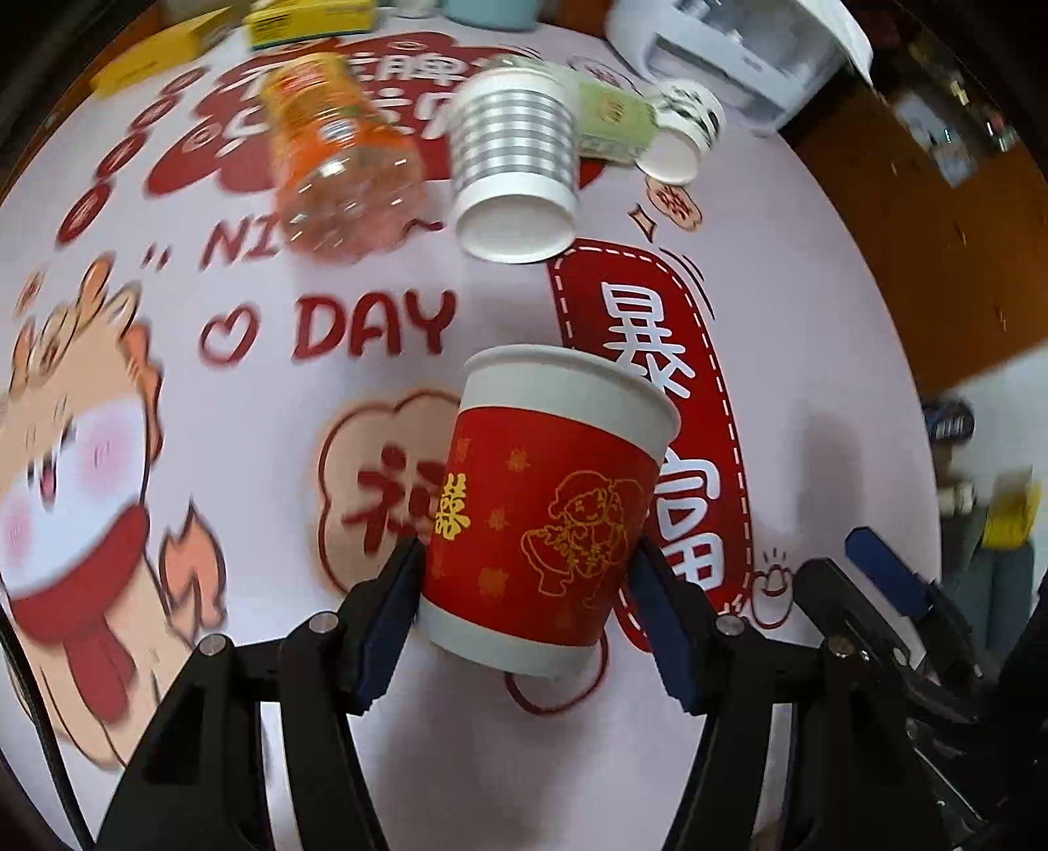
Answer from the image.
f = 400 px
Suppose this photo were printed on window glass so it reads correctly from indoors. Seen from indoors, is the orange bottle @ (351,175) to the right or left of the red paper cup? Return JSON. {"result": "left"}
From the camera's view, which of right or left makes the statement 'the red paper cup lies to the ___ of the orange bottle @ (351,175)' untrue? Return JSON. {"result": "left"}
